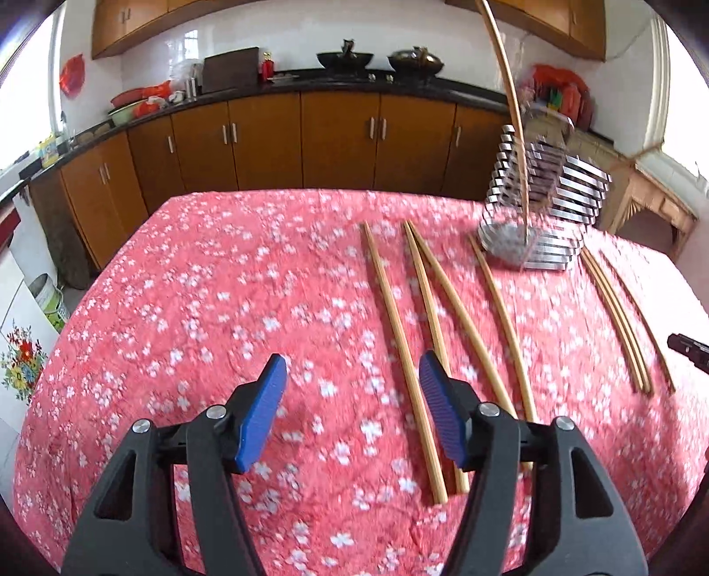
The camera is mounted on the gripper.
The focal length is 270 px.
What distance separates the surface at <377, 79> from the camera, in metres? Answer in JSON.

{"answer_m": 1.118}

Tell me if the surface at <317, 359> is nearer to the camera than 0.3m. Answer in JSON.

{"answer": true}

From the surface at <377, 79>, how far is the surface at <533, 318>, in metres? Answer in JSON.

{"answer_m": 1.438}

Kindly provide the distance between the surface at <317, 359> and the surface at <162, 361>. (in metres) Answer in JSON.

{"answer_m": 0.115}

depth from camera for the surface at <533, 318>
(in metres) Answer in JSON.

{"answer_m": 0.203}

